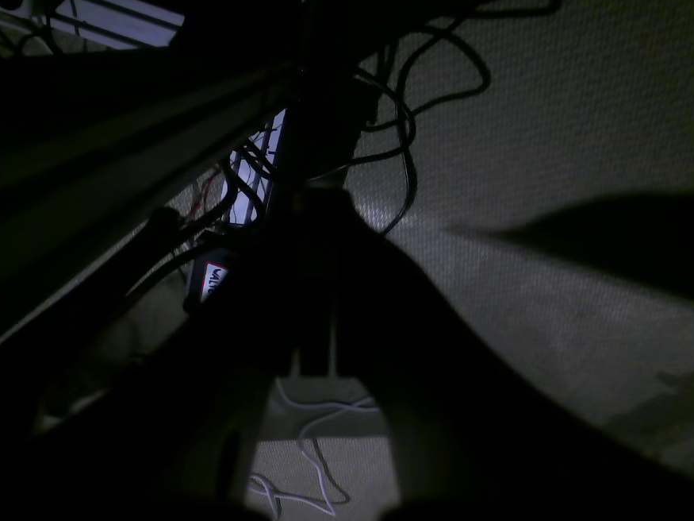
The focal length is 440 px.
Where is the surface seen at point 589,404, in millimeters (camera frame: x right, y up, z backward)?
(424, -252, -786)

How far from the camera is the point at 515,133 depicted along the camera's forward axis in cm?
56.3

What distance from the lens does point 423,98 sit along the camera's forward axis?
1.794 feet

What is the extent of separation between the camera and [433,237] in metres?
0.642

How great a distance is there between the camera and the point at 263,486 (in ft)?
3.159

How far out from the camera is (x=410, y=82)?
0.539m

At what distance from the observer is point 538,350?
2.405ft

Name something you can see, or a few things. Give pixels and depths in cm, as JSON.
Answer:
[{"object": "carpeted floor", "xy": [607, 126], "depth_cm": 55.3}]

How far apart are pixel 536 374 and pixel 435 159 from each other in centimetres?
42.3

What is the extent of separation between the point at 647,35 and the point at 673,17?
2.8 centimetres

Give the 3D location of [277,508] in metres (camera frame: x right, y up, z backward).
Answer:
(-0.160, -0.569, -0.997)

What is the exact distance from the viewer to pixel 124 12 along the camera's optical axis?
456mm

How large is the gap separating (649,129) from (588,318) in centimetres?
29.0

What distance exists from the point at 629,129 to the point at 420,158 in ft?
0.836

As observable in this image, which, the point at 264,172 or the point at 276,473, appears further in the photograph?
the point at 276,473

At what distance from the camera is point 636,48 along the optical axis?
1.667 ft

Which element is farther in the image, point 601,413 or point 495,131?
point 601,413
